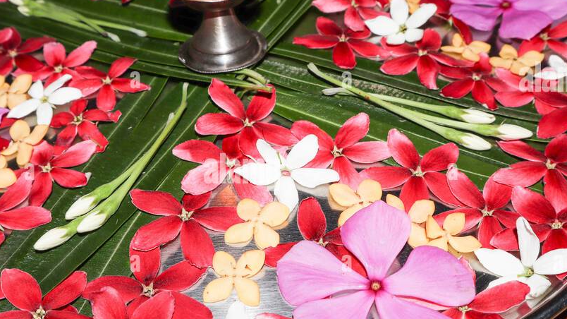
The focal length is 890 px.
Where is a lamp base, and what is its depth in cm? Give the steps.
Position in the image: (223, 58)
Opposite edges: (178, 59), (266, 49)
Apparent span = sqrt((266 - 178)^2 + (59 - 49)^2) = 89 px
True span: about 2.8 cm
Distance from the camera = focal length * true span / apparent span = 890 * 2.8 / 89 = 28.0 cm
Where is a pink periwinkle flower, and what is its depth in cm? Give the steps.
Position in the image: (379, 288)
Opposite edges: (277, 279), (470, 301)
Apparent span = sqrt((470 - 277)^2 + (301 - 279)^2) = 194 px
True span: about 4.8 cm
Distance from the camera = focal length * true span / apparent span = 890 * 4.8 / 194 = 22.0 cm
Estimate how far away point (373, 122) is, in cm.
25.9
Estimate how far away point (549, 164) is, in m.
0.244
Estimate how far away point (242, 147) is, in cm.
25.4
